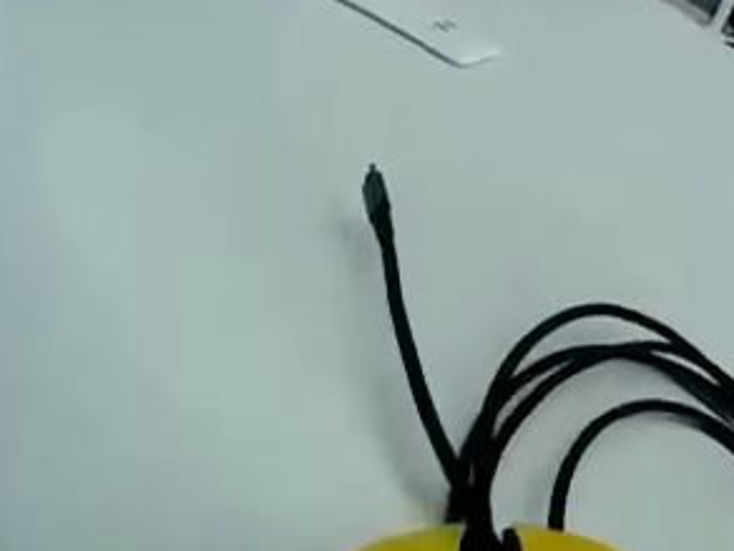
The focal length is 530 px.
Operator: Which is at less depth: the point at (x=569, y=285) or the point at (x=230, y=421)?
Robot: point at (x=230, y=421)
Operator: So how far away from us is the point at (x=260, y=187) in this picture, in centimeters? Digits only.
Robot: 20.7
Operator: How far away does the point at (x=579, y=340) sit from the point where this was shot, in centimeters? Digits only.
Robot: 18.5
